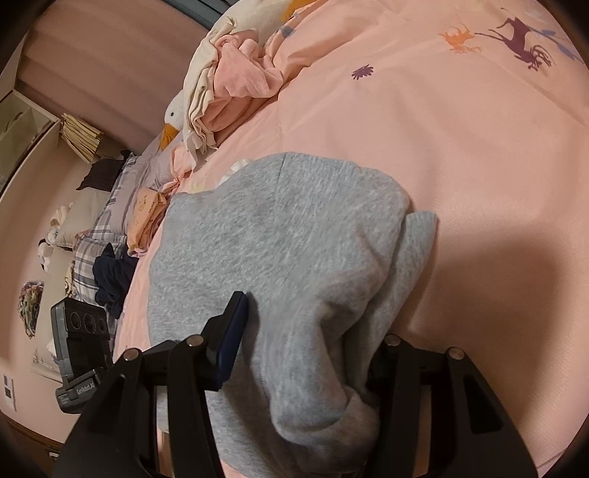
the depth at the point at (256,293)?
109 millimetres.
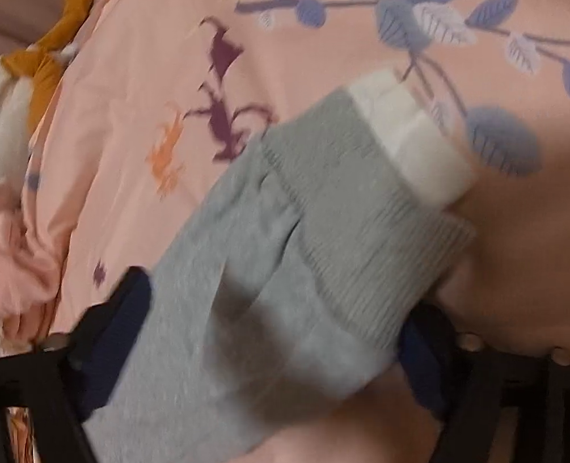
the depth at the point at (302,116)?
135 millimetres.
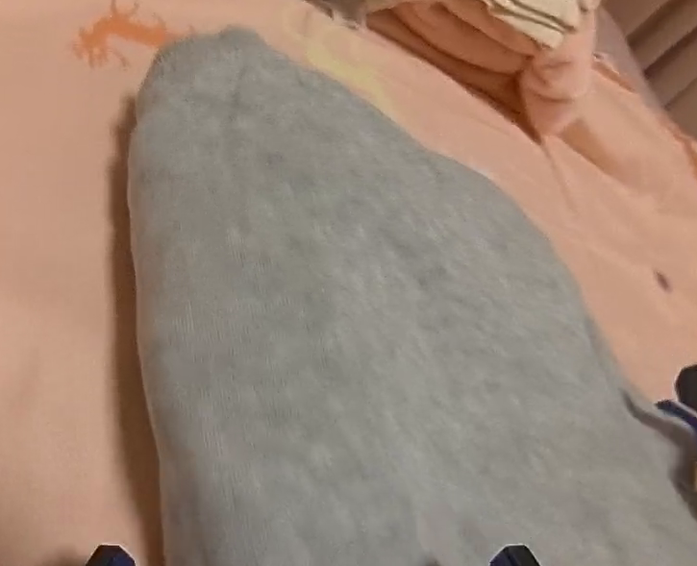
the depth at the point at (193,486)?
116 millimetres.
